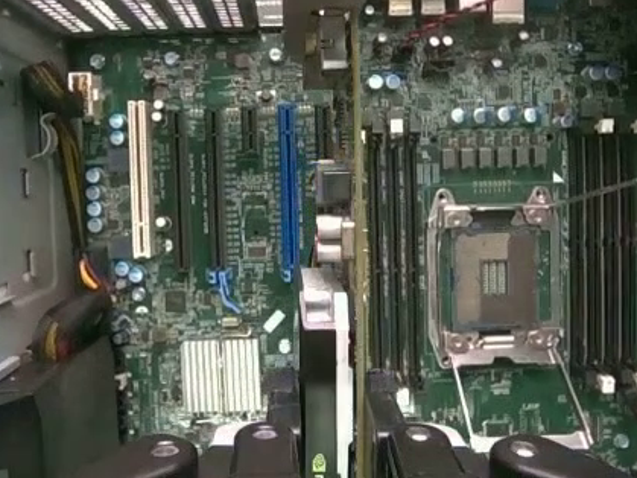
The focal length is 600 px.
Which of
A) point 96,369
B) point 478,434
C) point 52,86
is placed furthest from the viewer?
point 478,434

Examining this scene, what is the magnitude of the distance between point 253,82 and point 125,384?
7.34 inches

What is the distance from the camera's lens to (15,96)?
0.266m

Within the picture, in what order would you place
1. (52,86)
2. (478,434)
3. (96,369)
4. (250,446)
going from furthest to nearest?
(478,434) → (96,369) → (52,86) → (250,446)

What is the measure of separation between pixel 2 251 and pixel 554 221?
28.8cm

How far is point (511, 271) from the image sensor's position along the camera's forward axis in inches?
13.70

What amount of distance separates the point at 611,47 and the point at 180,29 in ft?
0.807

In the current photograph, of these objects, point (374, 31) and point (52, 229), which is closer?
point (52, 229)

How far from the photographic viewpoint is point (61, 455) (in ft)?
0.824

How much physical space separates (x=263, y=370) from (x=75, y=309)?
4.58 inches

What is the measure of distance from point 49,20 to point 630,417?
1.279 ft

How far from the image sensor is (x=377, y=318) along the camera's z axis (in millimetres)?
346

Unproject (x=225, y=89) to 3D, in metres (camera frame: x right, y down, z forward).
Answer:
(-0.052, -0.085, 0.333)

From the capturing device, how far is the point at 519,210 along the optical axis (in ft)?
1.130

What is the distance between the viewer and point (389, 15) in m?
0.322

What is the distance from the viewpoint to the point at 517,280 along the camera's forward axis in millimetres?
349

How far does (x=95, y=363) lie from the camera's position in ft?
0.970

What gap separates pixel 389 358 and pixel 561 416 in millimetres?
108

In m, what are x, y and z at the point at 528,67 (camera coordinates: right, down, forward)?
(0.120, -0.098, 0.340)

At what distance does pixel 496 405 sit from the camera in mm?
357

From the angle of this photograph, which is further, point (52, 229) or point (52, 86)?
point (52, 229)

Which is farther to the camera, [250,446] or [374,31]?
[374,31]

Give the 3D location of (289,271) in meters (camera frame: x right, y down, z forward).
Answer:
(-0.016, 0.018, 0.339)
